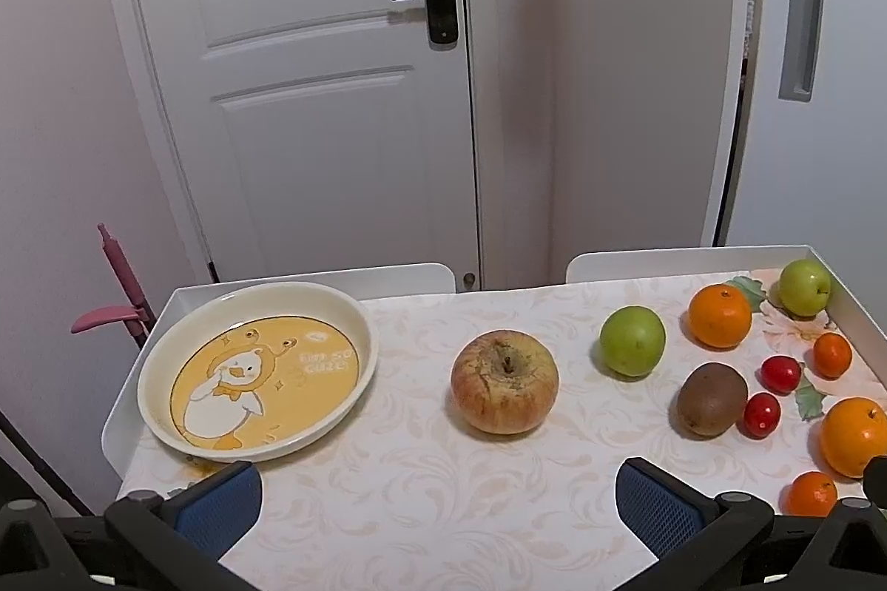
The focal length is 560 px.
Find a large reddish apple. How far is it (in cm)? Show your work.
Position in the image: (503, 382)
Opposite edges: (450, 383), (558, 383)
Apparent span = 558 - 450 = 108 px
Real span ≈ 7.2 cm
Distance = focal length × real span / apparent span = 560 × 7.2 / 108 = 37.3 cm
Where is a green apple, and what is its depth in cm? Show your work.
Position in the image: (632, 339)
Opposite edges: (622, 379), (641, 305)
Apparent span = √((641 - 622)² + (379 - 305)²) = 76 px
Real span ≈ 5.8 cm
Distance = focal length × real span / apparent span = 560 × 5.8 / 76 = 42.7 cm
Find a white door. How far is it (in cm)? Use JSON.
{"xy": [313, 72], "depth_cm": 115.4}
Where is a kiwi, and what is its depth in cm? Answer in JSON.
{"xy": [712, 399], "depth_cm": 35.5}
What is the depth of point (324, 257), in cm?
148.9
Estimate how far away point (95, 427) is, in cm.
96.1
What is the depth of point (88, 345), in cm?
96.3
